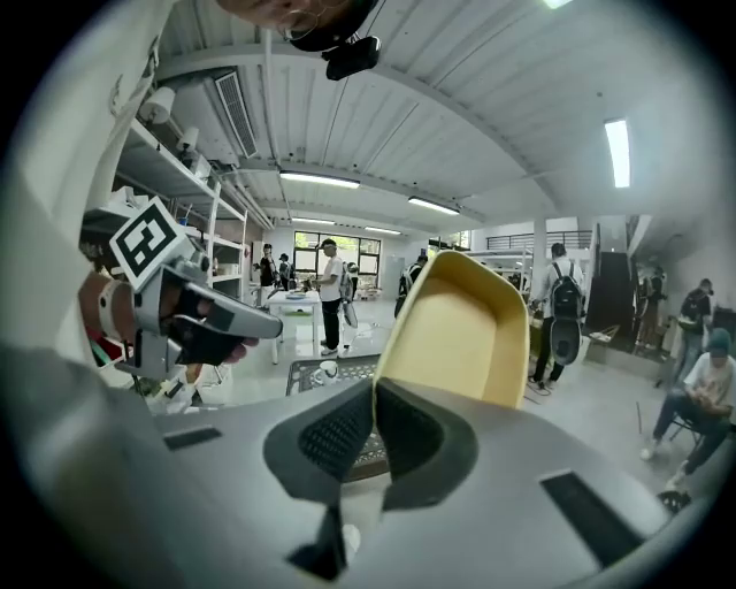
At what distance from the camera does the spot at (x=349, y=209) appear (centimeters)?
The depth is 456.4 cm.
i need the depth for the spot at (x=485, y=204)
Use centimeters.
The depth is 319.1 cm.
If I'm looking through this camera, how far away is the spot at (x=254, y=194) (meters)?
About 3.481 m.
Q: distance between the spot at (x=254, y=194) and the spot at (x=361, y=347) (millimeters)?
My estimate is 4345 mm.
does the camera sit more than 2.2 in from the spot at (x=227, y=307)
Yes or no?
yes
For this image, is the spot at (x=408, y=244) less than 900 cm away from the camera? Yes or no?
yes
